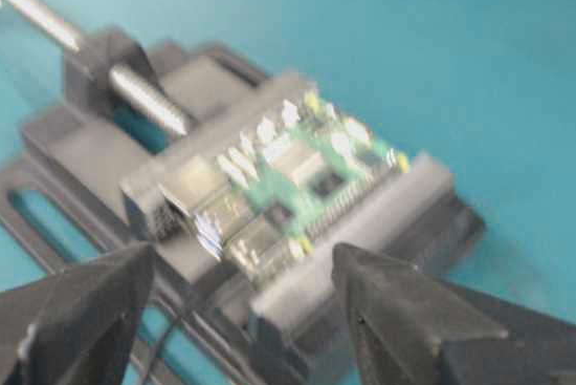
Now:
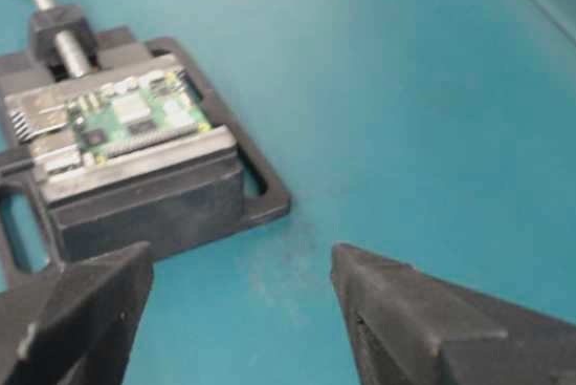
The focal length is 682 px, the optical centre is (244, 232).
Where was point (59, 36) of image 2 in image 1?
[114, 74]
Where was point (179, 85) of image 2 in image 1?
[334, 112]
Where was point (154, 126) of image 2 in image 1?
[340, 178]
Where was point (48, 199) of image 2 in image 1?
[282, 323]
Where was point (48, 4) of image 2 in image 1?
[74, 35]
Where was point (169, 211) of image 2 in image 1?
hidden
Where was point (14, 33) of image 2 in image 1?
[2, 77]
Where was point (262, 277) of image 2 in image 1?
hidden
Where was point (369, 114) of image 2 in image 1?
[488, 85]
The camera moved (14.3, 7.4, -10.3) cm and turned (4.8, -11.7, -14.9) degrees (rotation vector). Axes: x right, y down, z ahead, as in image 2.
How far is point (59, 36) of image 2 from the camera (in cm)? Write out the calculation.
Match in image 1: (114, 74)
Lens distortion: small
Without the rotation = (114, 74) rotated by (-4.8, 11.7, 14.9) degrees = (291, 125)
Parallax in x = 291 - 59 = 232 px
Pixels from centre = 291 - 244 = 47 px
Depth = (focal length × move right - pixels from centre × move ahead) / parallax = (682 × 14.3 - 47 × (-10.3)) / 232 = (9752.6 - (-484.1)) / 232 = 10236.7 / 232 = 44.1 cm
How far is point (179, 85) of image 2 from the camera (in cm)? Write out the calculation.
Match in image 1: (334, 112)
Lens distortion: small
Without the rotation = (334, 112) rotated by (-4.8, 11.7, 14.9) degrees = (501, 212)
Parallax in x = 501 - 179 = 322 px
Pixels from centre = 501 - 244 = 257 px
Depth = (focal length × move right - pixels from centre × move ahead) / parallax = (682 × 14.3 - 257 × (-10.3)) / 322 = (9752.6 - (-2647.1)) / 322 = 12399.7 / 322 = 38.5 cm
